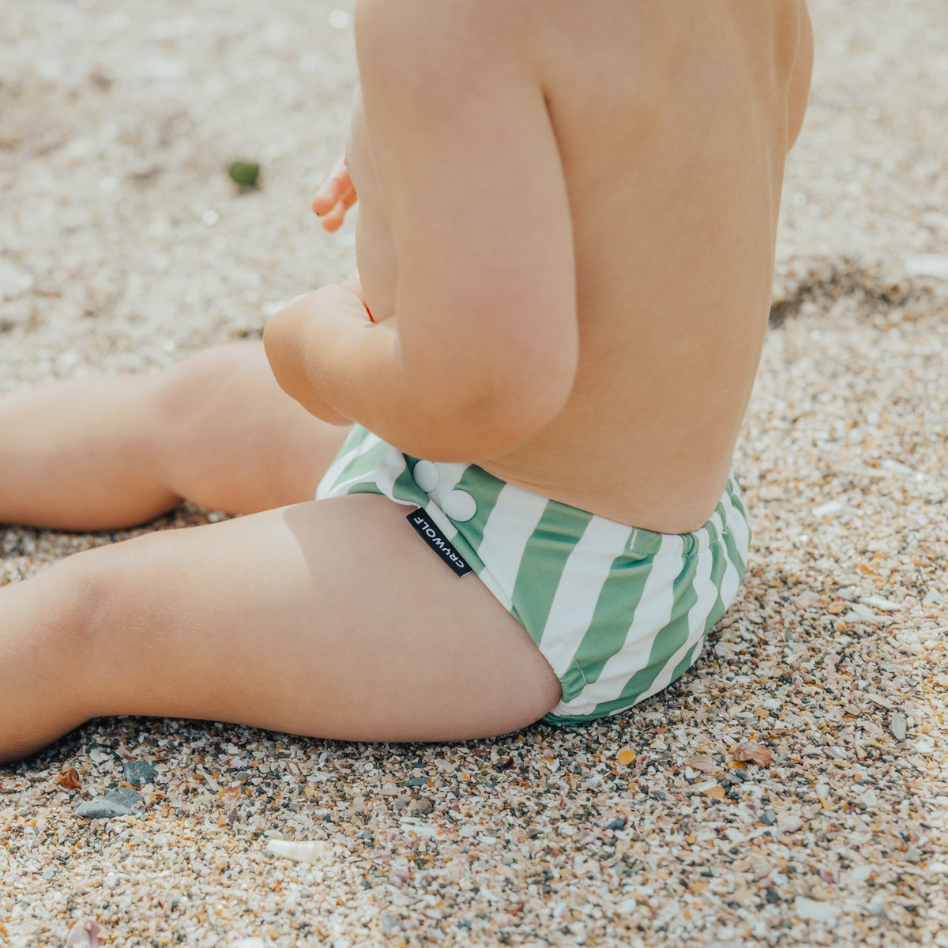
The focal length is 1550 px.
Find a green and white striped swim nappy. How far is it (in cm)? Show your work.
Location: (569, 569)
Edge pixels: (335, 460), (706, 634)
Span in the image = sqrt((706 - 335)^2 + (634 - 460)^2) = 410 px
Actual span: about 15.4 cm
Depth = focal length * actual span / span in the image = 1550 * 15.4 / 410 = 58.2 cm
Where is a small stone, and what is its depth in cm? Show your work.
Location: (113, 805)
Edge pixels: (76, 812), (142, 799)
Span in the image = sqrt((142 - 76)^2 + (812 - 799)^2) = 67 px
Actual span: about 2.6 cm
Depth = focal length * actual span / span in the image = 1550 * 2.6 / 67 = 60.1 cm
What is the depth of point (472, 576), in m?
0.580
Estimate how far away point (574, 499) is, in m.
0.570
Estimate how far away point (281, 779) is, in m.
0.600
